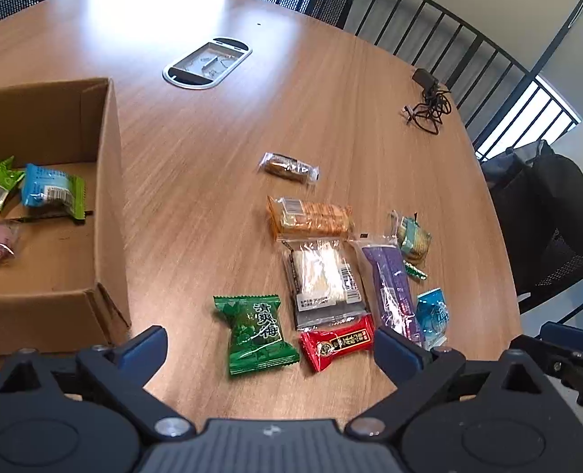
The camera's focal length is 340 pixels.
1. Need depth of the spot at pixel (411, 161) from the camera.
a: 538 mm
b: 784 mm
a: 538 mm
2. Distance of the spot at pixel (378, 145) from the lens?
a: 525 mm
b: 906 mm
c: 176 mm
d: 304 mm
a: 525 mm
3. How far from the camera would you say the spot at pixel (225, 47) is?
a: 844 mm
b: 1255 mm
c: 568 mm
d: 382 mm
c: 568 mm
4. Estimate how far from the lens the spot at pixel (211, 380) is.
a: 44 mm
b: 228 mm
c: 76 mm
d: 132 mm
b: 228 mm
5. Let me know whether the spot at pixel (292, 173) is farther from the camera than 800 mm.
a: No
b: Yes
a: No
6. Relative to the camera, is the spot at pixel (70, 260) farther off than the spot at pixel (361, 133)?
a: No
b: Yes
a: No
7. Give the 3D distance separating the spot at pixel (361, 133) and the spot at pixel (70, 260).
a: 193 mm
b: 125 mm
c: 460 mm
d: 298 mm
c: 460 mm
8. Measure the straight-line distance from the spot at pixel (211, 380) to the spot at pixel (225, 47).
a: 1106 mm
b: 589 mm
b: 589 mm
